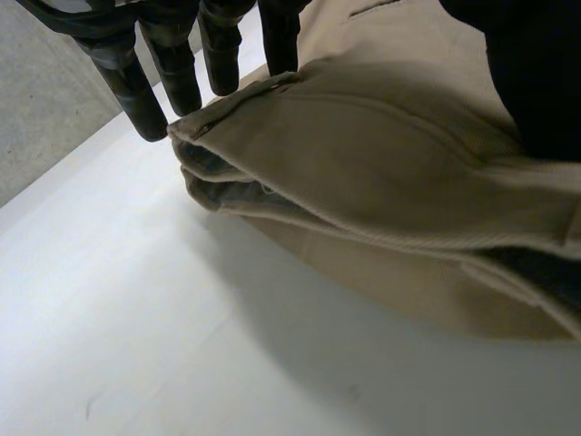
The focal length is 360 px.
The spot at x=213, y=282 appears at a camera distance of 30 cm.
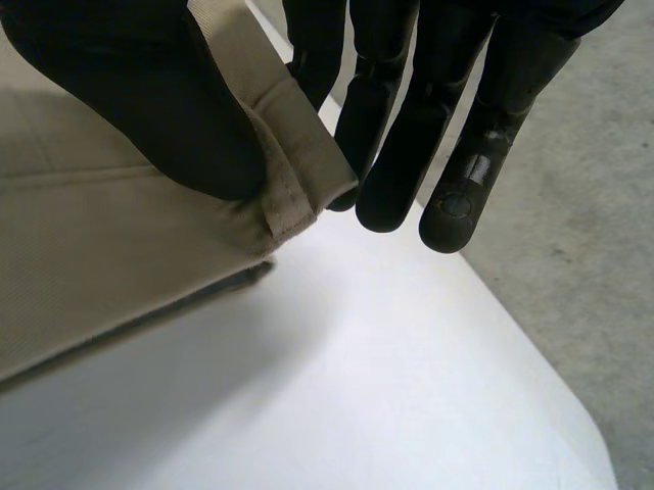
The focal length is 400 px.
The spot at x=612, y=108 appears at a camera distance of 52 cm.
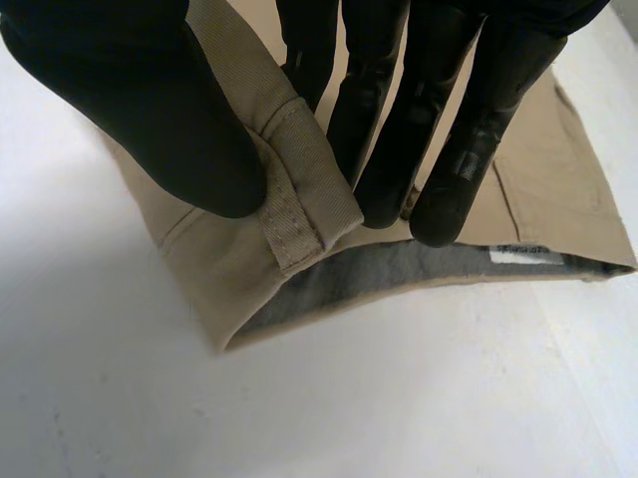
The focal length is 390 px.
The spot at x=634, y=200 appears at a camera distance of 46 cm.
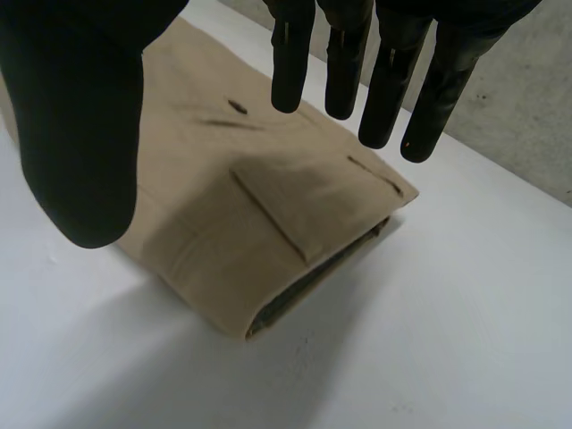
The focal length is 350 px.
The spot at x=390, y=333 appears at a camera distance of 29 cm.
